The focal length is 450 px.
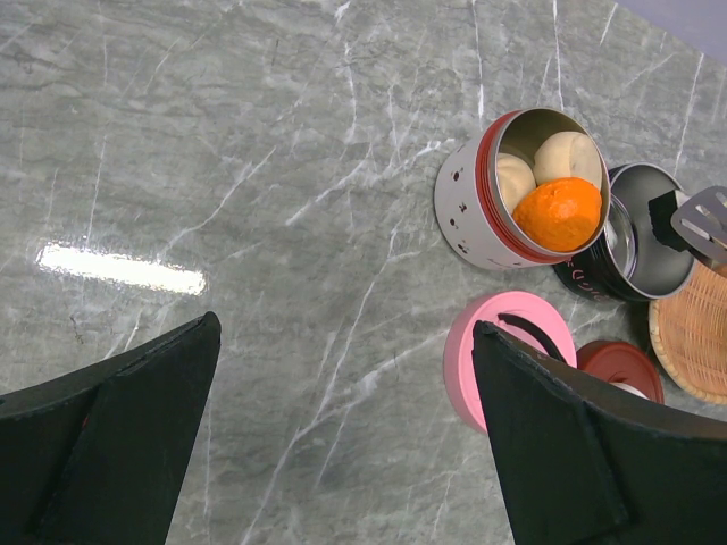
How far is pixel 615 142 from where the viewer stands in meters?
0.463

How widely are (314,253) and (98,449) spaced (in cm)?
24.7

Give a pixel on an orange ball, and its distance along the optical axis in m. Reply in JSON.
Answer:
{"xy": [557, 215], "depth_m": 0.297}

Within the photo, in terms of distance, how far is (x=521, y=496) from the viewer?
103 millimetres

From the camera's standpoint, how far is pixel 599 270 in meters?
0.364

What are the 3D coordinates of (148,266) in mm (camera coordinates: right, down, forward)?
(-137, -6, 283)

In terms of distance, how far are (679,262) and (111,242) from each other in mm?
459

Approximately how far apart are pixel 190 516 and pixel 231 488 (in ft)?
0.092

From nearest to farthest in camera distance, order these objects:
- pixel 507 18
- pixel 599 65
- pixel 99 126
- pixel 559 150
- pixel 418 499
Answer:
pixel 99 126, pixel 559 150, pixel 418 499, pixel 507 18, pixel 599 65

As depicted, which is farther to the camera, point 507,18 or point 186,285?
point 507,18

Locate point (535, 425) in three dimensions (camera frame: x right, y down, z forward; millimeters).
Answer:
(37, 32, 95)

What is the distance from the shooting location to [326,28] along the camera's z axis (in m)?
0.349

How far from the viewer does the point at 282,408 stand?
1.000 ft

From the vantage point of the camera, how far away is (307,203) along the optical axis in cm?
32.8

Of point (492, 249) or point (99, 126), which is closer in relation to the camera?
point (99, 126)

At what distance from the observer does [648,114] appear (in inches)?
19.24

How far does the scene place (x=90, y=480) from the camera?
0.081 metres

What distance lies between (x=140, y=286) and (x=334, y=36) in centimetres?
24.1
